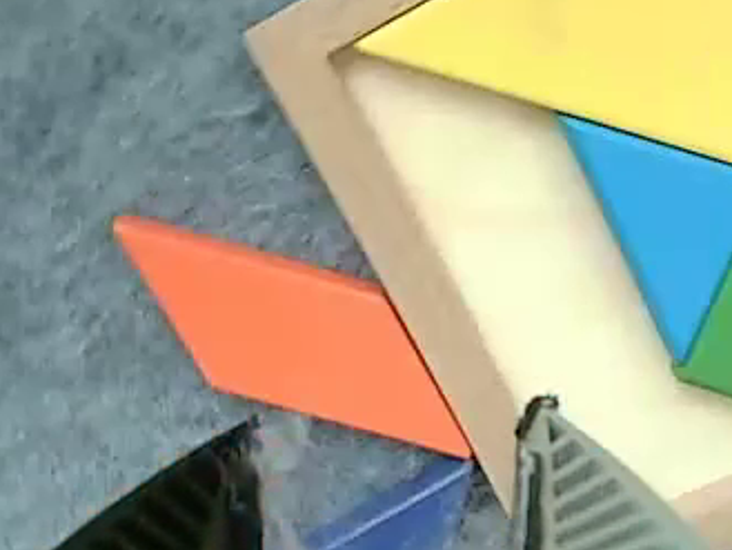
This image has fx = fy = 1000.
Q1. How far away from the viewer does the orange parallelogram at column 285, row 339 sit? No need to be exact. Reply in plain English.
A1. Looking through the camera, the orange parallelogram at column 285, row 339 is about 17 cm away.

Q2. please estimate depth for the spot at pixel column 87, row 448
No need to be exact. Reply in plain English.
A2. Judging by eye, the spot at pixel column 87, row 448 is 19 cm from the camera.

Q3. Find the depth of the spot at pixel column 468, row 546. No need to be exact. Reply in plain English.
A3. The camera sees the spot at pixel column 468, row 546 at a depth of 19 cm.

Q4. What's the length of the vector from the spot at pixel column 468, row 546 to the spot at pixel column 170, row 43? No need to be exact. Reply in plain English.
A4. The spot at pixel column 170, row 43 lies at a distance from the spot at pixel column 468, row 546 of about 11 cm.

